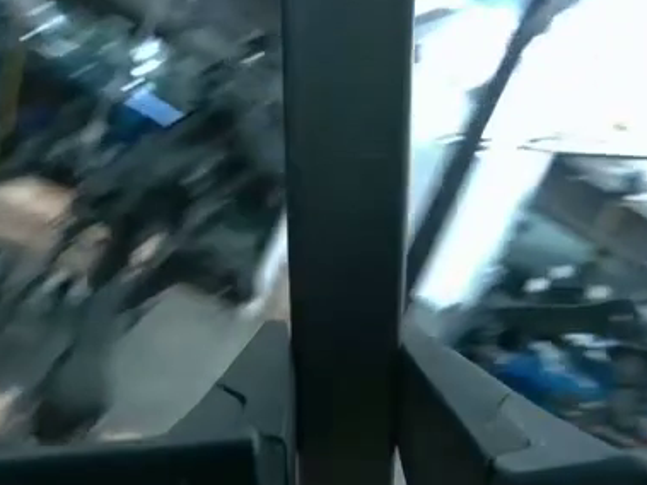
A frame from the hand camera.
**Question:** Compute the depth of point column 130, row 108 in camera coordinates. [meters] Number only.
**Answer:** 4.31

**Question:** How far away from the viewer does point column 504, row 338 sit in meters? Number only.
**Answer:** 4.70

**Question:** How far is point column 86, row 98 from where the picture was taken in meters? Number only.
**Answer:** 4.28

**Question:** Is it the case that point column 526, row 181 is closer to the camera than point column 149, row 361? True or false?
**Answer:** false

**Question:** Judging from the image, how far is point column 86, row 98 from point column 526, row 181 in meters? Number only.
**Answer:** 3.59

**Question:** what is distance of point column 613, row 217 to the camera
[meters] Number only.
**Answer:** 5.01

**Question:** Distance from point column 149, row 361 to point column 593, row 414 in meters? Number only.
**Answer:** 3.46

